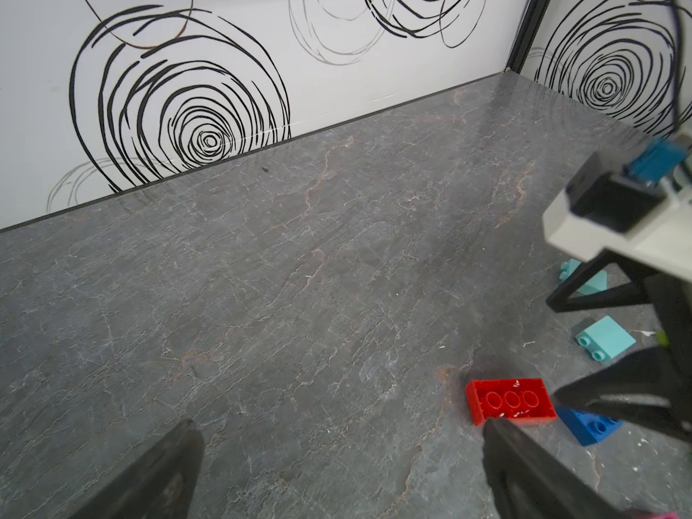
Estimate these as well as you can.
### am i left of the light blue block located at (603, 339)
yes

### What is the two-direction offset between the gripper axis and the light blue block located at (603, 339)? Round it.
26 cm to the right and 11 cm down

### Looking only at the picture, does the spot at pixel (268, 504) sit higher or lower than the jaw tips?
lower

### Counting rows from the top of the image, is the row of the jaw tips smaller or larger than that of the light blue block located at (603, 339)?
larger

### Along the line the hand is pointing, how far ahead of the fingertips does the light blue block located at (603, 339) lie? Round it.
about 17 cm

